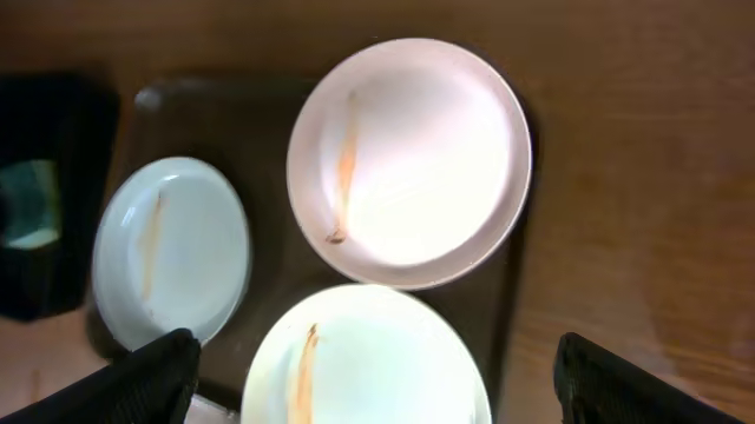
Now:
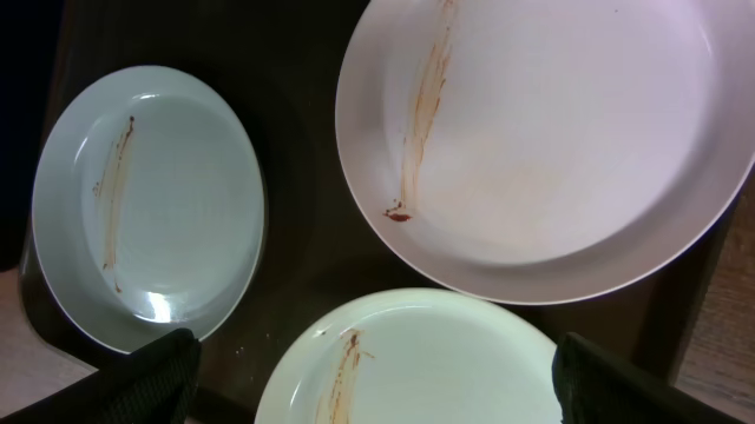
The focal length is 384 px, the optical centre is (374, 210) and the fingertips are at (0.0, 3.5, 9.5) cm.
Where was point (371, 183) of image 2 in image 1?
[315, 218]
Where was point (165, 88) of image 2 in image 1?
[184, 171]
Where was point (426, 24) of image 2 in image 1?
[341, 116]
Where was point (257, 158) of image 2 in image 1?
[244, 213]
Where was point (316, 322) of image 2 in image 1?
[284, 315]
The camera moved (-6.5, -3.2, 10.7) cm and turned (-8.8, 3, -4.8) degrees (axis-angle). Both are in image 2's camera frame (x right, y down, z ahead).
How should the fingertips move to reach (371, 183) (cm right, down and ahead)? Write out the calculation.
Match in image 1: (315, 218)
Lens distortion: small
With the camera's turn undone = (315, 218) rotated by (8.8, -3, 4.8) degrees = (296, 153)
Disparity in x = 296 - 371 = -75 px
Pixels from centre = 296 - 374 = -78 px
Depth = (focal length * move right - pixels from centre * move ahead) / disparity = (384 * (-6.5) - (-78) * 10.7) / (-75) = (-2496 - (-834.6)) / (-75) = -1661.4 / (-75) = 22.2 cm
Right of the camera = (x - centre x) * depth / focal length = (371 - 374) * 22.2 / 384 = -0.2 cm
Down from the camera = (y - centre y) * depth / focal length = (183 - 210) * 22.2 / 384 = -1.6 cm
Offset = (right, down, depth) - fingertips = (-0.2, -1.6, 22.2) - (0.0, 3.5, 9.5) = (-0.2, -5.1, 12.7) cm
Would closing now pinch that exact spot? no
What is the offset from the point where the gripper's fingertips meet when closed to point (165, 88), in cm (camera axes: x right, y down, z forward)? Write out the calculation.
Match in image 1: (184, 171)
Lens distortion: small
With the camera's turn undone = (184, 171) rotated by (8.8, -3, 4.8) degrees = (158, 90)
Disparity in x = 158 - 165 = -7 px, too small to triangulate
Depth ≈ 26.0 cm
Right of the camera ≈ -14.3 cm
Down from the camera ≈ -8.3 cm
Offset = (right, down, depth) - fingertips = (-14.3, -8.3, 26.0) - (0.0, 3.5, 9.5) = (-14.3, -11.8, 16.5) cm
Would closing now pinch that exact spot? no
